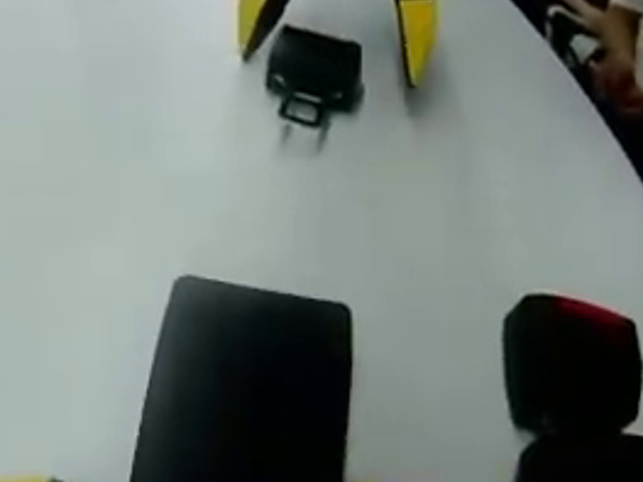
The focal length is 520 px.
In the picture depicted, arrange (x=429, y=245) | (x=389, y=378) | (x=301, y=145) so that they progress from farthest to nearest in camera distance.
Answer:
(x=301, y=145) → (x=429, y=245) → (x=389, y=378)

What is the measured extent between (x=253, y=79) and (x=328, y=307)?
0.181 m

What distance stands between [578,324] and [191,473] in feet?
0.428

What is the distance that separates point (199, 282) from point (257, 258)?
0.054 meters

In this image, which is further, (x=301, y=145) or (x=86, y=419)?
(x=301, y=145)

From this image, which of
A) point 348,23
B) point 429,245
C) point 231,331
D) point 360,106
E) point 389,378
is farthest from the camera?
point 348,23

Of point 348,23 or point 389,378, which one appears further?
point 348,23

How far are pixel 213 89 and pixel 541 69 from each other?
317 millimetres

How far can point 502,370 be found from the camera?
178mm

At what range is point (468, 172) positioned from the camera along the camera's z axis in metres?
0.263

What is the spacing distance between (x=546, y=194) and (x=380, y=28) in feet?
0.651

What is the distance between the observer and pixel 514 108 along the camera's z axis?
0.340m

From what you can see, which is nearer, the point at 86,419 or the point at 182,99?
the point at 86,419

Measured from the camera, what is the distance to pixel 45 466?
0.373ft

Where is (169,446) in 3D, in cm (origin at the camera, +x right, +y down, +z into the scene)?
(-3.2, 4.6, 10.5)

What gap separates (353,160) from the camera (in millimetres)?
244

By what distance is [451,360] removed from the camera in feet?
0.576

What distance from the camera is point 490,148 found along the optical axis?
11.36 inches

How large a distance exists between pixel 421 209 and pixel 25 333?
169 millimetres

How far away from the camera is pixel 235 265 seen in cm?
18.1

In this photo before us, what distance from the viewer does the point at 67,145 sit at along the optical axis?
0.205 m

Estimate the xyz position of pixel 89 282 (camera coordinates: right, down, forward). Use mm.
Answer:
(-77, 14, 159)

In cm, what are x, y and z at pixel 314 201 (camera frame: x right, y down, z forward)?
(-0.3, -1.6, 21.6)
